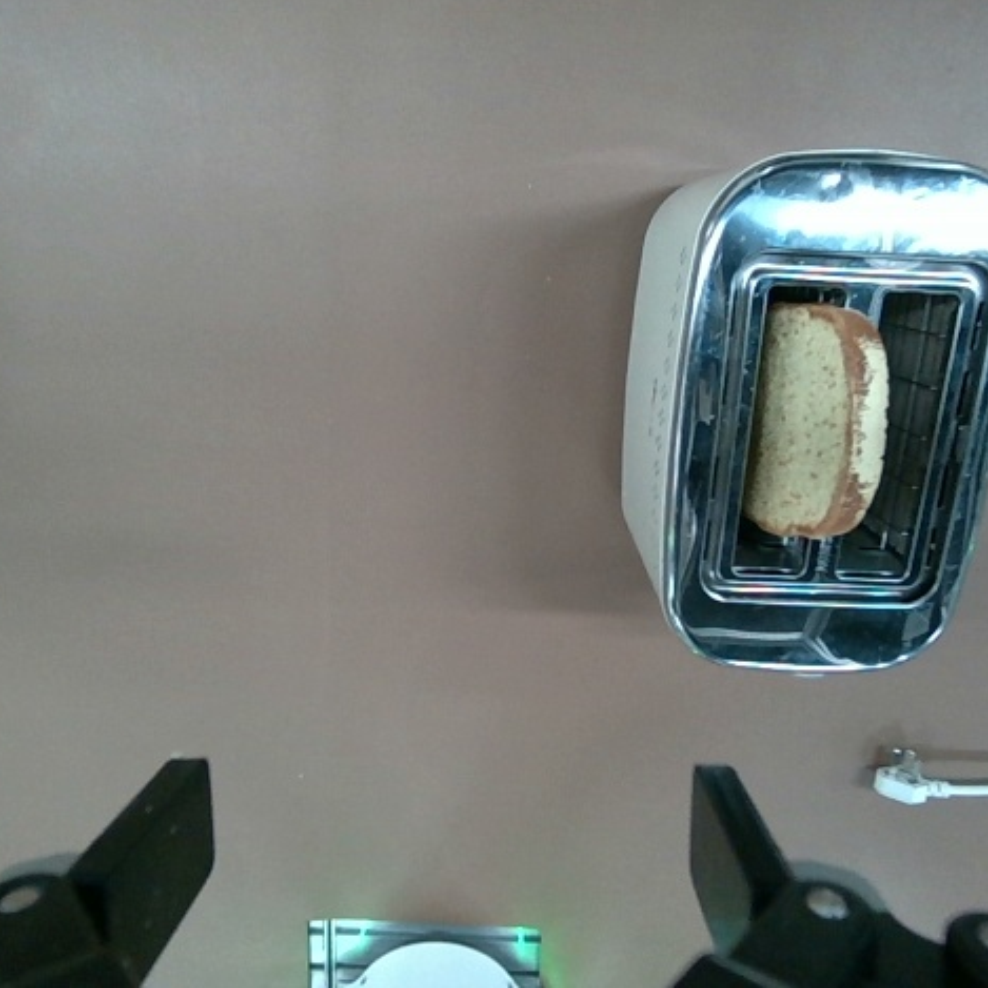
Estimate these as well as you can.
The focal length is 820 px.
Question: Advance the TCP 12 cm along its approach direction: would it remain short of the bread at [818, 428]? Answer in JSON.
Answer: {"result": true}

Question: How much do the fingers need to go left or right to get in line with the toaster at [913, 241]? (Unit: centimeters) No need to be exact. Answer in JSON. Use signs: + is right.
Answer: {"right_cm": 19}

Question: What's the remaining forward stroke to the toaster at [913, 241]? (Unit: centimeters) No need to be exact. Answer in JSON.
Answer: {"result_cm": 20}

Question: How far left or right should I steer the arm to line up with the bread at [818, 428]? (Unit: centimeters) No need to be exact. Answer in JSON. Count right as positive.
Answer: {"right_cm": 14}

